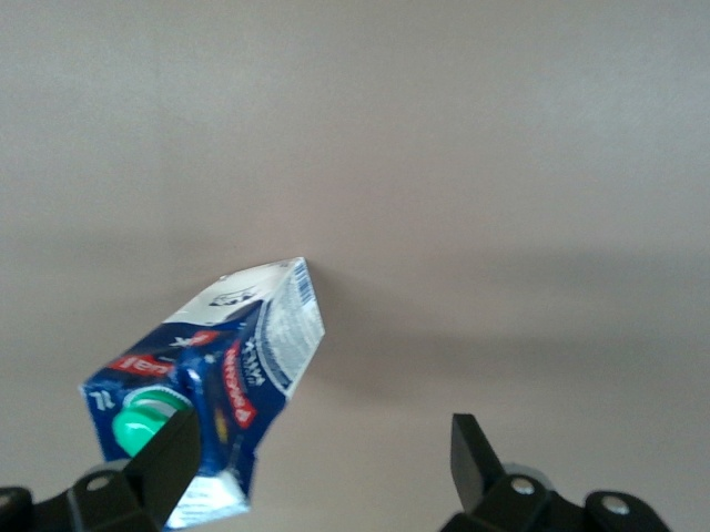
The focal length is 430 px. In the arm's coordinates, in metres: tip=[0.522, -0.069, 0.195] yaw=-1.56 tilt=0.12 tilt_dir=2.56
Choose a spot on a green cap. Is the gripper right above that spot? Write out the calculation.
Green cap: at (151, 407)
Spot straight below the gripper: (358, 288)
Offset right in the image ≈ -0.074 m
Offset up in the image ≈ 0.001 m
Image right, in the arm's axes = (cos(yaw), sin(yaw)) = (cos(-1.56), sin(-1.56)) = (0.011, -1.000)
Image up, in the arm's axes = (-sin(yaw), cos(yaw)) = (1.000, 0.011)
Move = offset right · image right + offset up · image up = -0.074 · (0.011, -1.000) + 0.001 · (1.000, 0.011) = (0.000, 0.074) m
New position = tip + move = (0.522, -0.069) + (0.000, 0.074) = (0.522, 0.005) m
Distance to move = √(0.000² + 0.074²) = 0.074 m
Lined up (within 0.02 m)? 0.074 ≥ 0.02, so no
